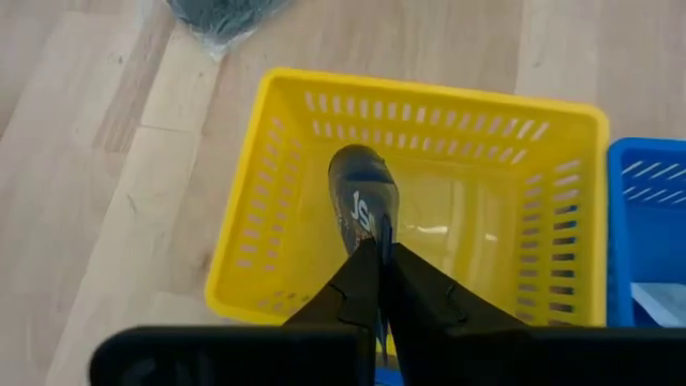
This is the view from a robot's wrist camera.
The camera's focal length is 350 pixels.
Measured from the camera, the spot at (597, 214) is 132 mm away.
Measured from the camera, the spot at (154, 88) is 239 mm away.
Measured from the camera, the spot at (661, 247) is 179 mm away.
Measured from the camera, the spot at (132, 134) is 232 mm away.
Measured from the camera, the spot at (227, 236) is 150 mm away.
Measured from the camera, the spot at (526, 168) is 181 mm away.
